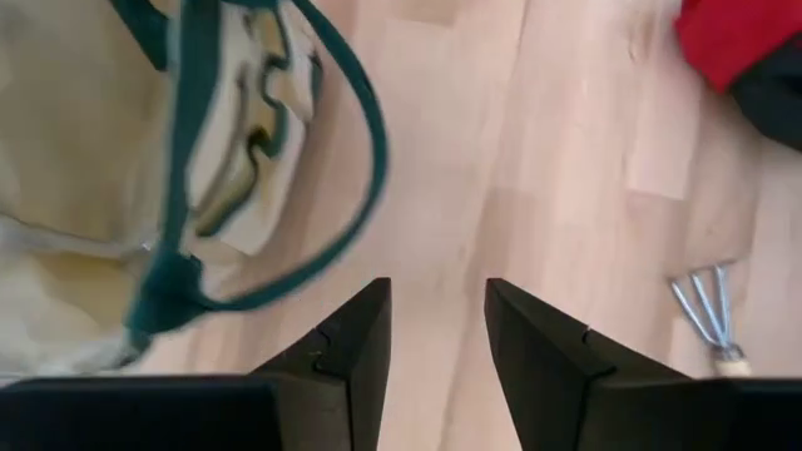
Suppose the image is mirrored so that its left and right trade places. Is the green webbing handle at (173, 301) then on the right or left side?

right

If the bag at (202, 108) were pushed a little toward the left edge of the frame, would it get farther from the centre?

yes

